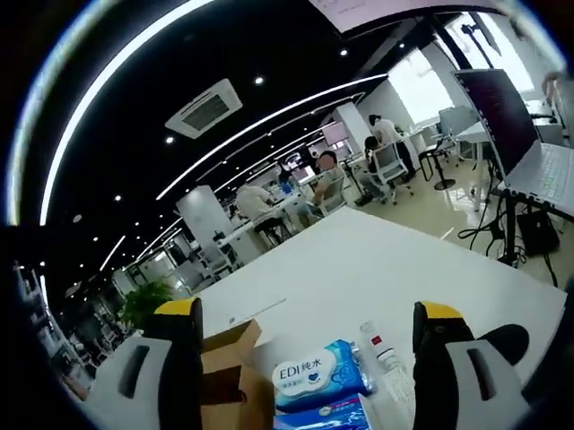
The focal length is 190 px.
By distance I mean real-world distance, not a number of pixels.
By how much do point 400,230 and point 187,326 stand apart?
0.624m

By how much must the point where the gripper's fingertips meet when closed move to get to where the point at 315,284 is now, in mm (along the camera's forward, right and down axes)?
(441, 31, 150)

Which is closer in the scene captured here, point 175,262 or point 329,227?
point 329,227

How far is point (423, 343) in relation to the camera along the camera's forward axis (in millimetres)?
59

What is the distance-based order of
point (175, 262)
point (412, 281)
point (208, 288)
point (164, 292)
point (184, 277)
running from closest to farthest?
point (412, 281) → point (164, 292) → point (208, 288) → point (184, 277) → point (175, 262)

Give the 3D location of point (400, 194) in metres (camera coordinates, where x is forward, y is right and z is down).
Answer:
(2.930, 1.694, -0.412)

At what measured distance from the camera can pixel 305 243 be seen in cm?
96.0

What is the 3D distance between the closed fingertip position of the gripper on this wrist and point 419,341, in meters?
0.078

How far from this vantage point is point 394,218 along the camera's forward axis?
7.787ft

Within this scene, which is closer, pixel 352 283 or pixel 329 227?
pixel 352 283

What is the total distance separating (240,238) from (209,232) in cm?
181.6

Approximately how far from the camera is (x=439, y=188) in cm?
223.2

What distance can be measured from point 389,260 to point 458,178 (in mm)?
2795

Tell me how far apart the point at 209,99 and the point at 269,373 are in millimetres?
2528

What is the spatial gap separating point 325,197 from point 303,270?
1.903 meters

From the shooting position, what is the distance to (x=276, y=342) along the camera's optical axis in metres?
0.400

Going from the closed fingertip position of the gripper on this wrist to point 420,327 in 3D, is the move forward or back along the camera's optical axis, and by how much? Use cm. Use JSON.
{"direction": "back", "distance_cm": 5.8}

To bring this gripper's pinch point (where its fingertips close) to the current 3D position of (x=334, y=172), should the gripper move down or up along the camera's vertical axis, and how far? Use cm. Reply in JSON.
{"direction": "up", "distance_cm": 64.5}

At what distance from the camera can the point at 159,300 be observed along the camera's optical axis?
24.92 inches

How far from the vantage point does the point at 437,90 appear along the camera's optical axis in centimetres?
223.3

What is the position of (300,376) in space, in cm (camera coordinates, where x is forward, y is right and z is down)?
(21.6, -0.3, 24.3)

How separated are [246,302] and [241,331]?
0.291 m

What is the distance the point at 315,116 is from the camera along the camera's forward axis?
182.10 inches

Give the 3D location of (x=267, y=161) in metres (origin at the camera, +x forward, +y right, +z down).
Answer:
(4.564, -0.856, -1.438)

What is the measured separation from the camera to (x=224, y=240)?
10.317 feet

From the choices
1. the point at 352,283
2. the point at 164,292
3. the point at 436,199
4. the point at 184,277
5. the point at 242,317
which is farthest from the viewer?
the point at 184,277

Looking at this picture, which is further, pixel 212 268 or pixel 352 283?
pixel 212 268
